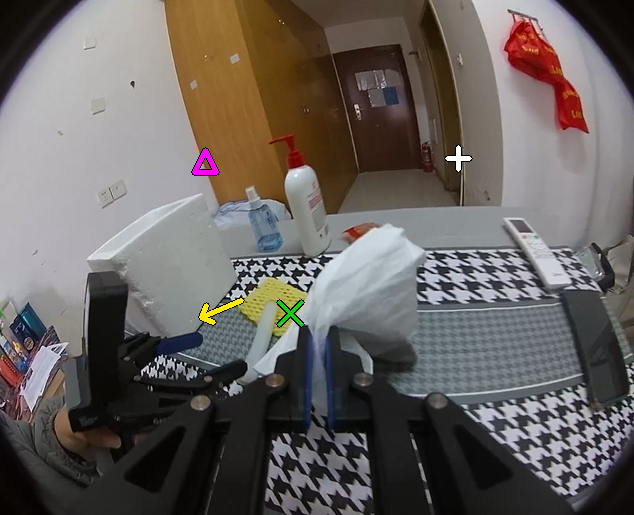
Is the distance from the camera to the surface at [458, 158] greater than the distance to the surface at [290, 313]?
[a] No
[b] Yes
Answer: b
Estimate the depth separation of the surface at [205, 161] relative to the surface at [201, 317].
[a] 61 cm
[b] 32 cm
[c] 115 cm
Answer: c
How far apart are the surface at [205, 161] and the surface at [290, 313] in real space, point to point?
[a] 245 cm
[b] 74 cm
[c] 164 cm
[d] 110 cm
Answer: c
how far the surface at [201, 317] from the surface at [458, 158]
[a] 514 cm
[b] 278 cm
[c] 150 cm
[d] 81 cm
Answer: b
